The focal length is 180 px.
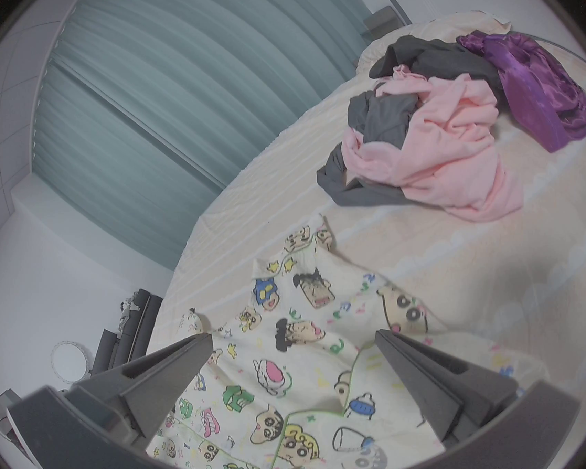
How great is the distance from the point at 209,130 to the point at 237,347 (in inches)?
54.93

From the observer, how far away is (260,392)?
14.9 cm

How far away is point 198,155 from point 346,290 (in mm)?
1489

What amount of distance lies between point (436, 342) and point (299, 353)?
121 mm

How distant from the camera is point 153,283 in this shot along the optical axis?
184.2 centimetres

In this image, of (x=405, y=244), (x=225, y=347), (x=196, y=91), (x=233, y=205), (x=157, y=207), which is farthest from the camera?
(x=157, y=207)

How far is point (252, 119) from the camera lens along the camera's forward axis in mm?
1103

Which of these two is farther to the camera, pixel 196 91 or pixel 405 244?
pixel 196 91

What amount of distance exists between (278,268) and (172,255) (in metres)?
2.225

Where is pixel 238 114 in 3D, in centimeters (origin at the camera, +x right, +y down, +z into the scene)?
(-36.5, -83.3, 107.0)

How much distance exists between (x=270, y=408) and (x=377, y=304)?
5.81 inches

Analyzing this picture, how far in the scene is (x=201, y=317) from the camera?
0.370 meters

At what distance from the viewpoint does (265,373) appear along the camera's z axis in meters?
0.162

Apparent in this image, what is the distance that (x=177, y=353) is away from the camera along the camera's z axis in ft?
0.186

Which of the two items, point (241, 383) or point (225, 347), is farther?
point (225, 347)

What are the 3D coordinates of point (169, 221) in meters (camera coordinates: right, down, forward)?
(-1.243, -0.151, 1.577)

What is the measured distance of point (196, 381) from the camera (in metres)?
0.234

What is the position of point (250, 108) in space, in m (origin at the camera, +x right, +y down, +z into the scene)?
(-0.280, -0.860, 1.053)

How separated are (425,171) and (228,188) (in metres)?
1.140

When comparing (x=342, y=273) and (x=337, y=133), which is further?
(x=337, y=133)

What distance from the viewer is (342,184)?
0.818 feet

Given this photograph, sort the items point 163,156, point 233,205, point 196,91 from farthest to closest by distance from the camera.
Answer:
point 163,156
point 196,91
point 233,205

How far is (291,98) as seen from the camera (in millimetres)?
1027
